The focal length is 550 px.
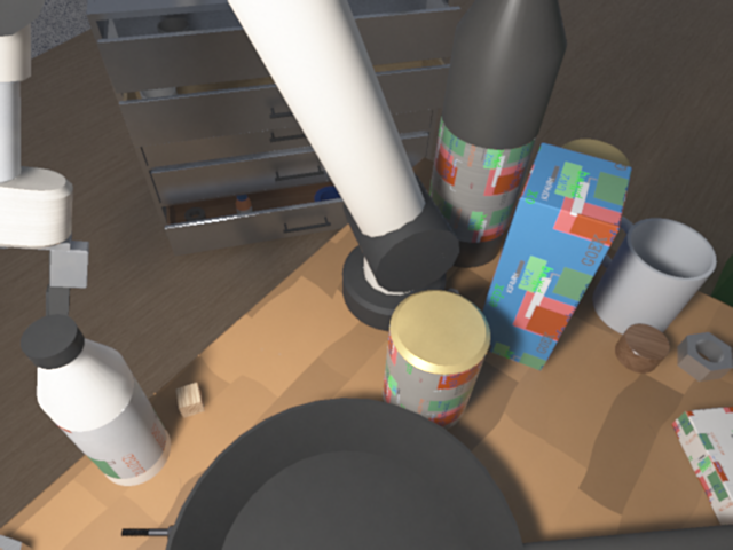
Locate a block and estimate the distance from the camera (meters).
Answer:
(190, 400), 0.457 meters

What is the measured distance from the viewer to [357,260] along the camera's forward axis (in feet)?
1.769

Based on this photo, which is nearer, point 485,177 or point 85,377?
point 85,377

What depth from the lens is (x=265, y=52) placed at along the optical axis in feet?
1.012

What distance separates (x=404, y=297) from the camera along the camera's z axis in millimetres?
512

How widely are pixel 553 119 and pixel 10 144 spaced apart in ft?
7.002

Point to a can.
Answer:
(434, 355)

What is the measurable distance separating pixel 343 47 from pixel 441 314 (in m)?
0.199

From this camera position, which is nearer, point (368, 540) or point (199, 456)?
point (368, 540)

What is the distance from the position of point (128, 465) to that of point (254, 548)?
0.111m

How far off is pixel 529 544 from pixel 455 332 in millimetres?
151

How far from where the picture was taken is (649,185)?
1.930 m

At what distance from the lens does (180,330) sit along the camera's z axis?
148.1 centimetres

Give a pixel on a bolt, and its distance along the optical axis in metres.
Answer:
[147,532], 0.402 metres

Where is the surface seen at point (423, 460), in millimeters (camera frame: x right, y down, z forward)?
(45, 146, 432)

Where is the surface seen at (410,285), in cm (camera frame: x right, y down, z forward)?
(3.9, 1.0, 48.6)

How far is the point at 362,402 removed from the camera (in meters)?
0.432

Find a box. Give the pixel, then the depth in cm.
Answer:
(552, 251), 39.9 cm

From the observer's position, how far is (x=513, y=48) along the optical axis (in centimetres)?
40.1

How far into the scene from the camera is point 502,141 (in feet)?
1.503

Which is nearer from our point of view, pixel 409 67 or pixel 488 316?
pixel 488 316
